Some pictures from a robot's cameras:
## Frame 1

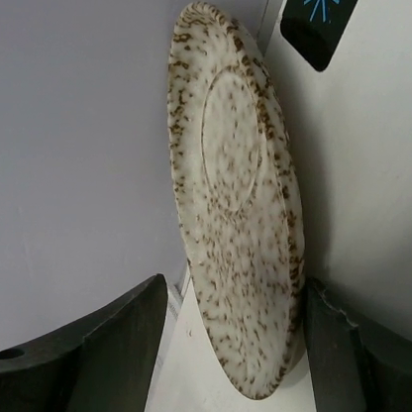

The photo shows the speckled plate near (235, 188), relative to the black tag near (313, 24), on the left.
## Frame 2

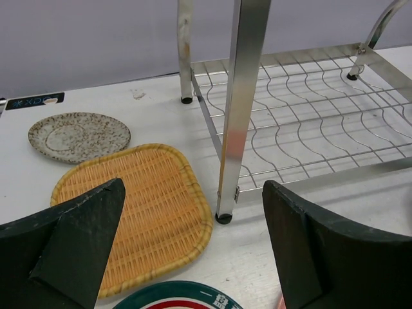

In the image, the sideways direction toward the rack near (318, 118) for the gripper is right.
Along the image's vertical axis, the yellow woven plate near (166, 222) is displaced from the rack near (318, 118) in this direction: down.
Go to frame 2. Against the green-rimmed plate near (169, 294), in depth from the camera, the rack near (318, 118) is farther.
